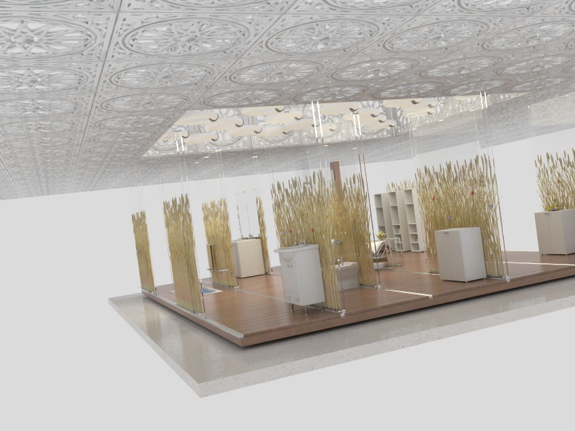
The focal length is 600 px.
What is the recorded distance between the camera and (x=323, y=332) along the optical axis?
6.97 m

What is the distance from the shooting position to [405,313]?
7.48 meters

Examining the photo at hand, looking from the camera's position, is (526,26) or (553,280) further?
(553,280)

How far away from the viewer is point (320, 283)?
291 inches

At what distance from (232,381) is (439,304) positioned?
333 centimetres

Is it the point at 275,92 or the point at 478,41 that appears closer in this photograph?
the point at 478,41

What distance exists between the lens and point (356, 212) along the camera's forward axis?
29.6ft

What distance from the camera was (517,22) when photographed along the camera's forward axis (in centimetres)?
573

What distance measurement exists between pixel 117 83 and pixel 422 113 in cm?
489

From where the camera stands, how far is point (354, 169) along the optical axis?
8.91 meters

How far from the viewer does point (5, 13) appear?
4.06 metres

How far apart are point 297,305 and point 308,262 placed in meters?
1.09

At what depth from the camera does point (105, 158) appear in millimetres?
11902

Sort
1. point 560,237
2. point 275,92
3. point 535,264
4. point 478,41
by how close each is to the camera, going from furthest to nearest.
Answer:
point 560,237
point 535,264
point 275,92
point 478,41

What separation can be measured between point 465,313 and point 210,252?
642 centimetres

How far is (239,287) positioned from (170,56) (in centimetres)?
662

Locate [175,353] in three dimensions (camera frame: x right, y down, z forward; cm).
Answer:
(-129, 158, 697)

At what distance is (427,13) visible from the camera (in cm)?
511

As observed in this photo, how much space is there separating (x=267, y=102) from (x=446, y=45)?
9.04 feet

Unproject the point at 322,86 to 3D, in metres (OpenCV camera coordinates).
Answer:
(0.45, -1.63, 7.63)

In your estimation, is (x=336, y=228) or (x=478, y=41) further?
(x=336, y=228)

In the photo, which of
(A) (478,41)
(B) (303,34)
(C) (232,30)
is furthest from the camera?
(A) (478,41)

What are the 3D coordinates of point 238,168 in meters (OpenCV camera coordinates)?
(-1.15, -1.11, 14.29)
